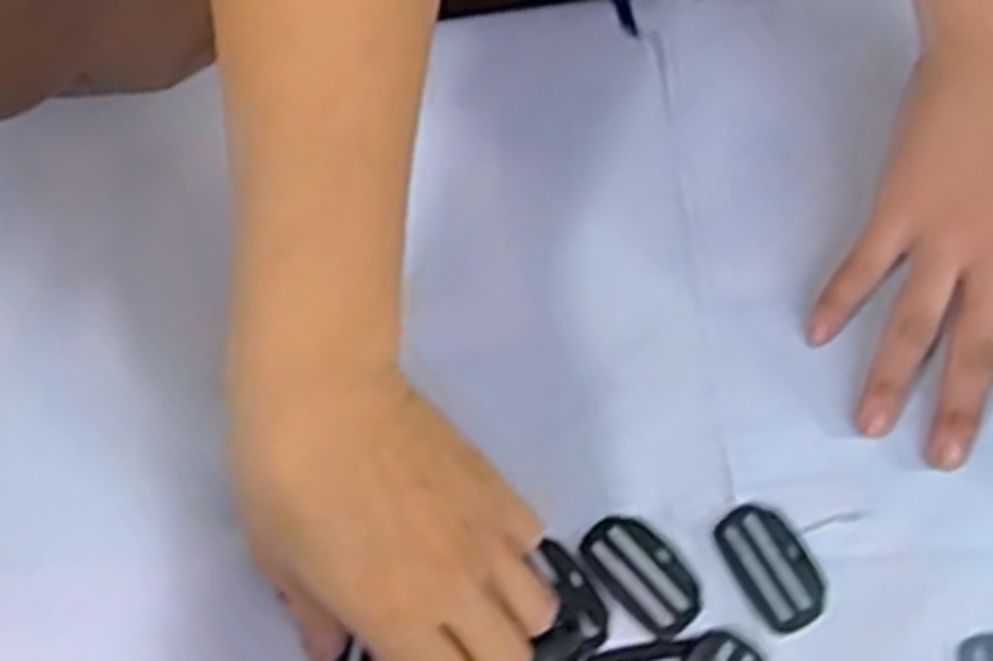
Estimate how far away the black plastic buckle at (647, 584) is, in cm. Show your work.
Endpoints: (594, 525), (691, 622)
True size ≈ 4.9 cm
Apparent size = √((691 - 594)² + (622 - 525)²) = 137 px
Focal length ≈ 1190 px
Depth = focal length × true size / apparent size = 1190 × 4.9 / 137 = 42.6 cm
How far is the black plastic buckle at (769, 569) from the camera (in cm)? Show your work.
Endpoints: (735, 508), (809, 625)
True size ≈ 4.9 cm
Apparent size = √((809 - 735)² + (625 - 508)²) = 138 px
Depth = focal length × true size / apparent size = 1190 × 4.9 / 138 = 42.3 cm
